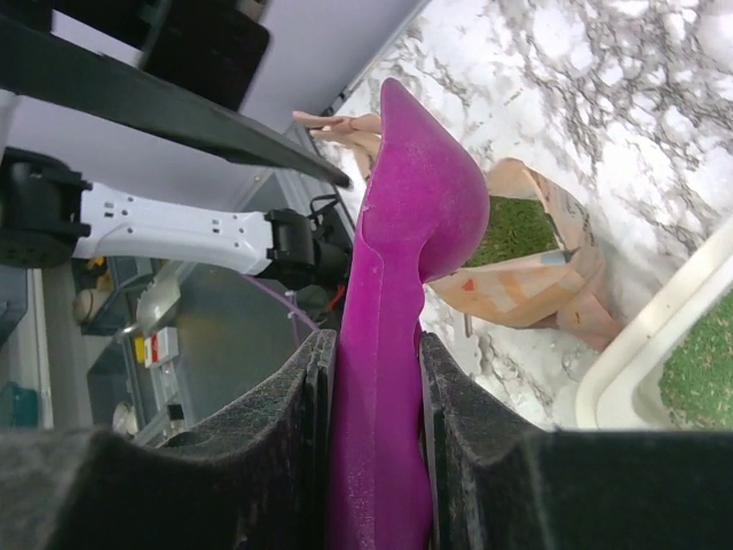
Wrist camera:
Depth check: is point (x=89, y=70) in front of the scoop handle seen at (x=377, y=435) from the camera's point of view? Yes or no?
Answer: no
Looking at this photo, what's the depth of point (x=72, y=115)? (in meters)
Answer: 0.700 m
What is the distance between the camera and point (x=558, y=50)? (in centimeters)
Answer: 54.3 cm
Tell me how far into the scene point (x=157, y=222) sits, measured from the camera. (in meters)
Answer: 0.513 m
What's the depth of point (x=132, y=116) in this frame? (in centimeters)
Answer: 17.6 cm
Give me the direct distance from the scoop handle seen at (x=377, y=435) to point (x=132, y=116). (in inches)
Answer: 5.5 in
